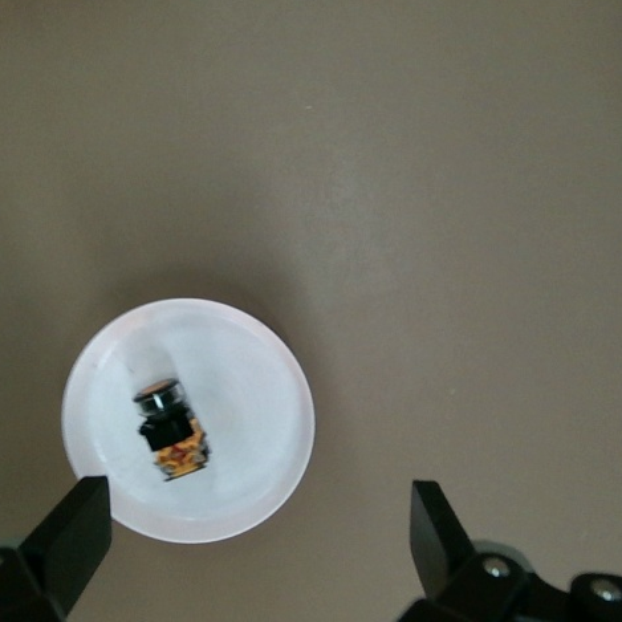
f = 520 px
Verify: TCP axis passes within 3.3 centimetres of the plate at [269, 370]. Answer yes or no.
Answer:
Yes
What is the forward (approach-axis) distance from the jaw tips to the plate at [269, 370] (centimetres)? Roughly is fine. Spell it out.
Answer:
Twenty-two centimetres
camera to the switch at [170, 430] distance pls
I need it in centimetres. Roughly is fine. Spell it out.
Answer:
Thirty-six centimetres
